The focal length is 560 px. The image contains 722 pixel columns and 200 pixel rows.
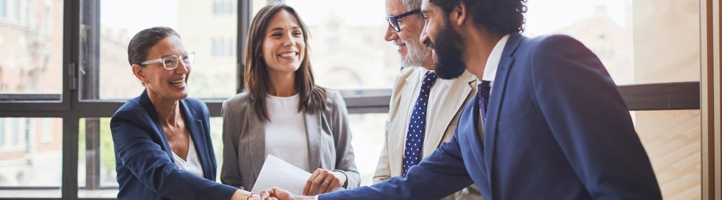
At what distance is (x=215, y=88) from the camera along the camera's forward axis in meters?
3.25

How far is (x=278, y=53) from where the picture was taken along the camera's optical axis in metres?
2.38

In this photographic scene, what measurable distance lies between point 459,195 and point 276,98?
0.95 metres

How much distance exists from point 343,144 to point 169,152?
72 centimetres

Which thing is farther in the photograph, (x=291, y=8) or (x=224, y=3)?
(x=224, y=3)

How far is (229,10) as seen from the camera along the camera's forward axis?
324cm

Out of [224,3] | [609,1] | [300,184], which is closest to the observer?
[300,184]

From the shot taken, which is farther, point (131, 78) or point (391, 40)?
point (131, 78)

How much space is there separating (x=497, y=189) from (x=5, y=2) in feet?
10.7

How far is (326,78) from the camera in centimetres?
326

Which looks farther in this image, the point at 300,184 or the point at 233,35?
the point at 233,35

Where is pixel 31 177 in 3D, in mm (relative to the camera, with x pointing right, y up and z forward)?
(-1980, -464, 3359)

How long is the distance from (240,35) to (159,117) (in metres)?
1.01

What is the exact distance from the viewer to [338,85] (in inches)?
128

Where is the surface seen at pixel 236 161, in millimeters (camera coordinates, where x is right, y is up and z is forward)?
(-523, -258, 2352)

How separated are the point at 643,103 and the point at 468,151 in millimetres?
1391

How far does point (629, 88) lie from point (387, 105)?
125 cm

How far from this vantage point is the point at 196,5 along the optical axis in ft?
10.8

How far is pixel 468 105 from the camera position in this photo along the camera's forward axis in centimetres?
155

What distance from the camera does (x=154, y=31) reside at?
2268 millimetres

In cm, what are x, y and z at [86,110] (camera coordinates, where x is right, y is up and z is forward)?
(-159, -6, 324)

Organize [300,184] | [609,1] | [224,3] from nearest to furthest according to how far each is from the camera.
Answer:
[300,184], [609,1], [224,3]

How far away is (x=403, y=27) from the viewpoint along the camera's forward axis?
2020 mm
